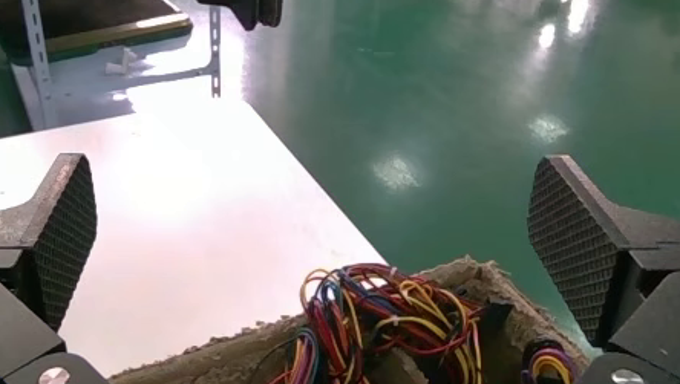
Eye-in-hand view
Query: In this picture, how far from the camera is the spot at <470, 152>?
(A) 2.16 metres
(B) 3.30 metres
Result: A
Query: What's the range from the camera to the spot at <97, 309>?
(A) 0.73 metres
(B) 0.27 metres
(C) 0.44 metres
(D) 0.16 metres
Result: A
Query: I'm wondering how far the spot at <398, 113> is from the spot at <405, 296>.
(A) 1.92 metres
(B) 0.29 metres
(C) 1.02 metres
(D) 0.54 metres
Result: A
